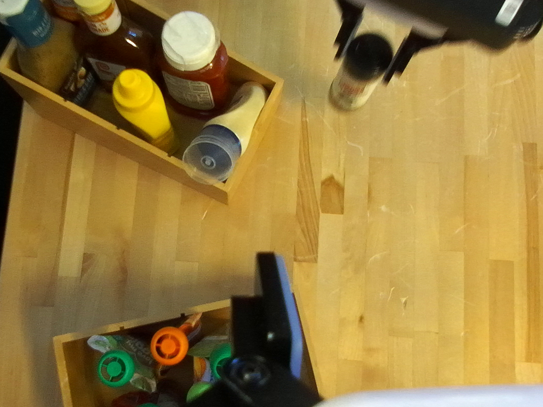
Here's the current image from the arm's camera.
Turning the image 90 degrees counterclockwise, in which half would the condiment box located at x=80, y=122 land, top or bottom? -> Bottom
If the robot grabbed at the view's centre and missed the black-capped spice jar, which way should the next attempt move, right or left? -> Right
Which direction, left or right, would you tug the black-capped spice jar to get it farther from the middle of the image? -> Right
With pixel columns counted from the left edge, is the condiment box located at x=80, y=122's column minus the centre column negative or positive? -> Negative
